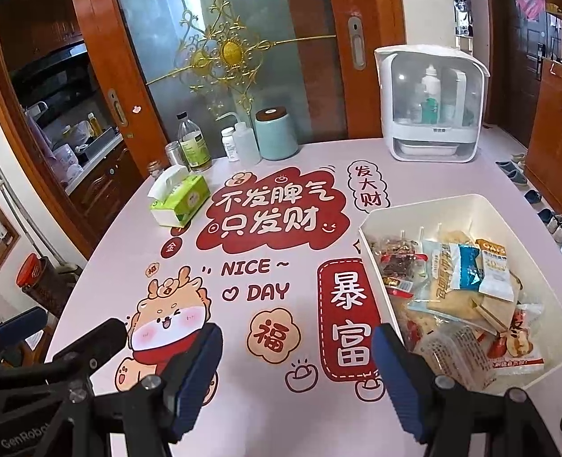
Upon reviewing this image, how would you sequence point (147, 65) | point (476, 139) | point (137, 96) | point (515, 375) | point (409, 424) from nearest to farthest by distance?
point (409, 424) < point (515, 375) < point (476, 139) < point (147, 65) < point (137, 96)

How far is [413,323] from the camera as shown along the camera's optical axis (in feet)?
0.98

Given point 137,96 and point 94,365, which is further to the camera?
point 137,96

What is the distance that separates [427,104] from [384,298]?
51.4 centimetres

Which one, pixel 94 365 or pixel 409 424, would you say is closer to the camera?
pixel 409 424

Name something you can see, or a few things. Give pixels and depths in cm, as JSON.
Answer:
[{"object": "plastic bin", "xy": [467, 212], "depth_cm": 38.5}]

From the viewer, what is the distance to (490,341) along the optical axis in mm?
250

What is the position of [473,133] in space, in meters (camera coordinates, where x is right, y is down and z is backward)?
(0.465, -0.250, -0.517)

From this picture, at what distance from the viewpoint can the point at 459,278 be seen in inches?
11.63

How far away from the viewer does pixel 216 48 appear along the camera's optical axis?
65.0 centimetres

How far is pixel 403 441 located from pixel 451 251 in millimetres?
265

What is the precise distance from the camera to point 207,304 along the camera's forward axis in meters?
0.44

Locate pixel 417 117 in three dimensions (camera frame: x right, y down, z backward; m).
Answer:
(0.325, -0.279, -0.563)

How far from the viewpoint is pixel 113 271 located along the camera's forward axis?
0.56m

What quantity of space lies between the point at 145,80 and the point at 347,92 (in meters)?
0.63

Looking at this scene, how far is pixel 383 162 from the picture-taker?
65.4 centimetres

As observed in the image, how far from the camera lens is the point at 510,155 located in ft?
5.91

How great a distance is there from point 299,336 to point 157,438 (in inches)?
12.93
